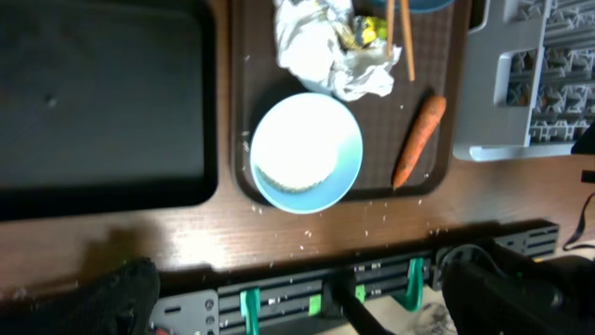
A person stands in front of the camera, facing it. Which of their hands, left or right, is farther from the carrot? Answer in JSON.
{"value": "right"}
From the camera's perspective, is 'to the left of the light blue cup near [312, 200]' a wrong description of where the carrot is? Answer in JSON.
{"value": "yes"}
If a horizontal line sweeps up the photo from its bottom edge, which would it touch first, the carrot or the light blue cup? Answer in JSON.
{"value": "the light blue cup"}
